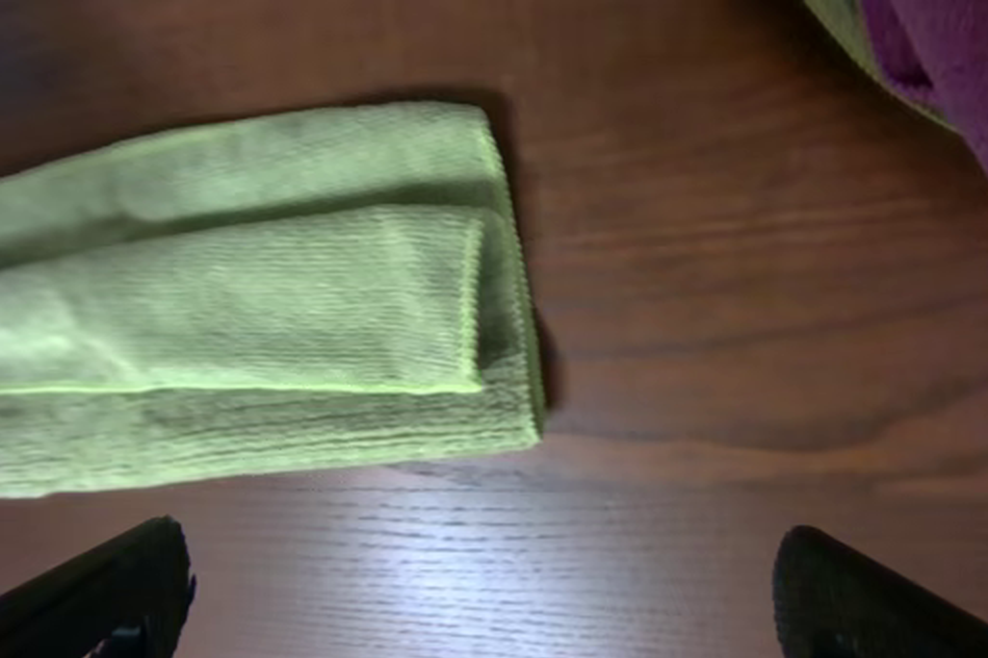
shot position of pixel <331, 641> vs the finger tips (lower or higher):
lower
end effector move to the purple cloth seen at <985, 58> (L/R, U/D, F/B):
0.10 m right, 0.07 m up and 0.06 m forward
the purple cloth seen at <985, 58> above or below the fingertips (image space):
above
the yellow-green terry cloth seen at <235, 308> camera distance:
0.22 m
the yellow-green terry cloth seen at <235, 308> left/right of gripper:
left
